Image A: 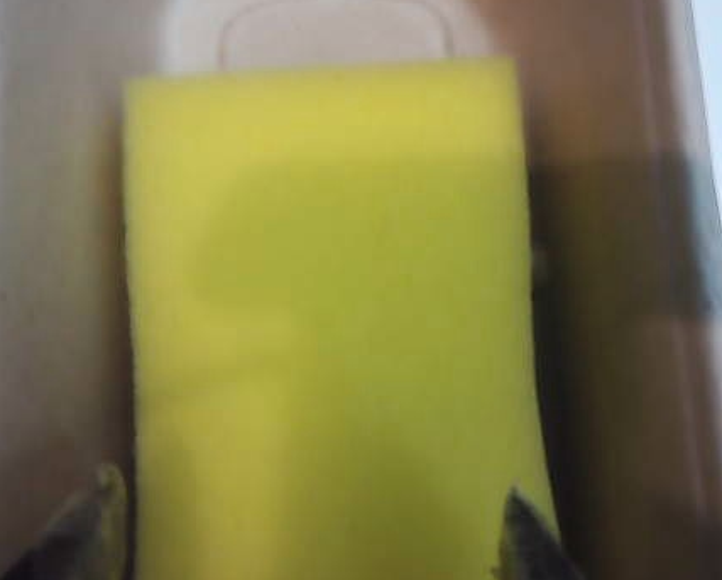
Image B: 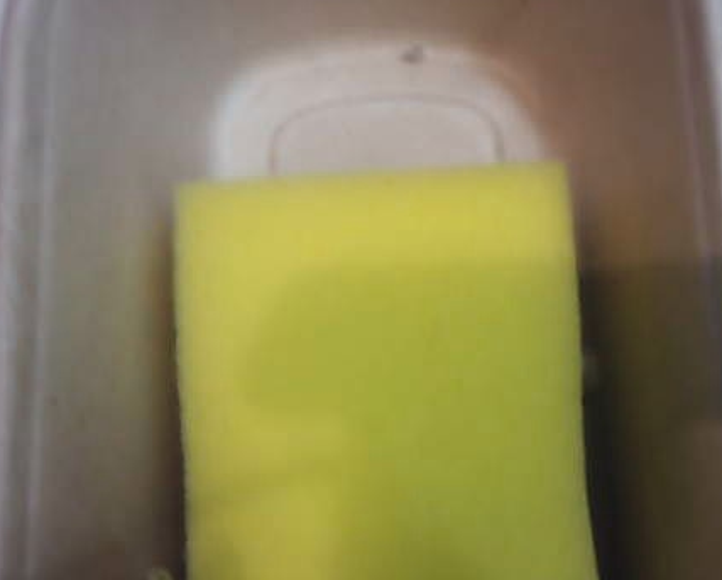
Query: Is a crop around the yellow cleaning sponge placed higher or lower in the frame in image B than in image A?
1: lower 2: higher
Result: 1: lower
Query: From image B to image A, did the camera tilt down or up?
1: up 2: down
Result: 2: down
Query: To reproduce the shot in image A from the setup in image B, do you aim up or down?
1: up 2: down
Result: 2: down
